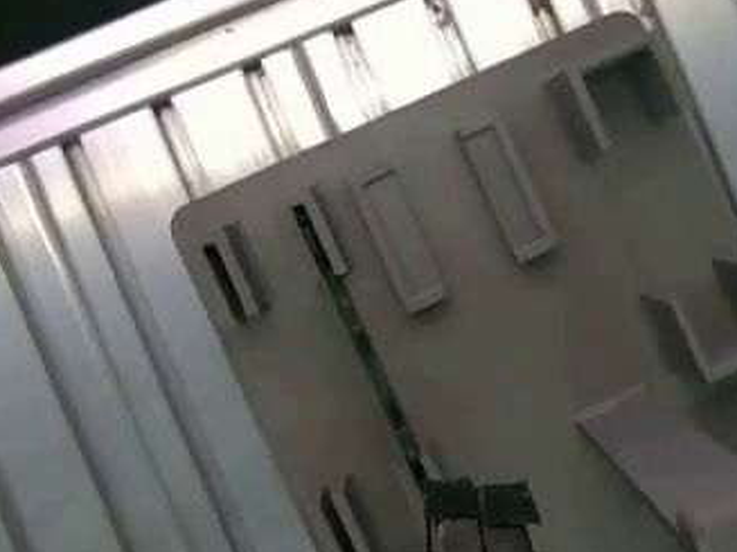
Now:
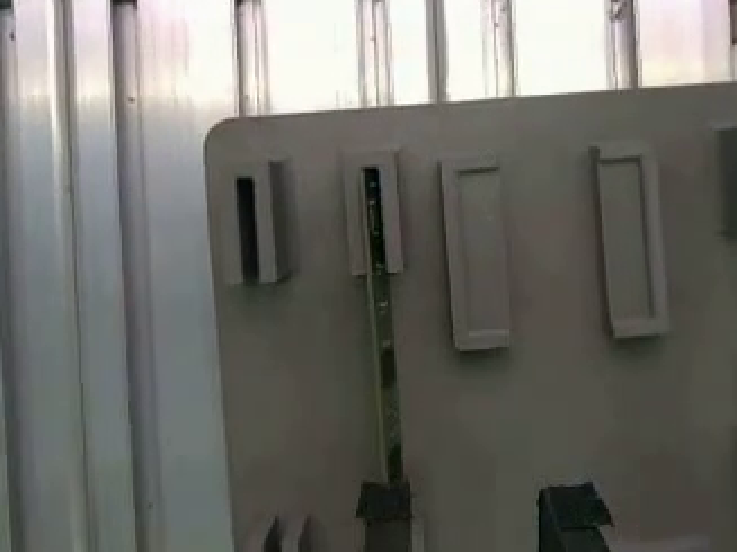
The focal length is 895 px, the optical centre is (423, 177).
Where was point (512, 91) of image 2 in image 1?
[385, 109]
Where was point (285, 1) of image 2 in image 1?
[192, 102]
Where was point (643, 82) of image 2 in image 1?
[479, 65]
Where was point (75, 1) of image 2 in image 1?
[34, 159]
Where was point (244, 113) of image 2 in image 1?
[192, 198]
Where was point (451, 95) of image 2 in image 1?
[341, 128]
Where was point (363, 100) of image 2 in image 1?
[277, 155]
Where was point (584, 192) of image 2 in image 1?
[462, 164]
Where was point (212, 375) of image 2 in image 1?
[239, 398]
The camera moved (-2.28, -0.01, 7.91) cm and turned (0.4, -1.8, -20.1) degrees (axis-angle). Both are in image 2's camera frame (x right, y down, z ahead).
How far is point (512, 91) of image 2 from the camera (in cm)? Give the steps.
Match in image 1: (385, 109)
Lens distortion: small
Without the rotation = (385, 109) rotated by (-0.4, 1.8, 20.1) degrees = (437, 111)
Parallax in x = 437 - 512 = -75 px
Pixels from centre = 437 - 423 = 14 px
Depth = (focal length * move right - pixels from centre * move ahead) / parallax = (895 * (-2.28) - 14 * 7.91) / (-75) = (-2040.6 - 110.74) / (-75) = -2151.34 / (-75) = 28.7 cm
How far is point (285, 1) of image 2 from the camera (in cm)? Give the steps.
Match in image 1: (192, 102)
Lens distortion: small
Without the rotation = (192, 102) rotated by (-0.4, 1.8, 20.1) degrees = (260, 39)
Parallax in y = 39 - 1 = 38 px
Pixels from centre = 39 - 177 = -138 px
Depth = (focal length * move down - pixels from centre * move ahead) / parallax = (895 * (-0.01) - (-138) * 7.91) / 38 = (-8.95 - (-1091.58)) / 38 = 1082.63 / 38 = 28.5 cm
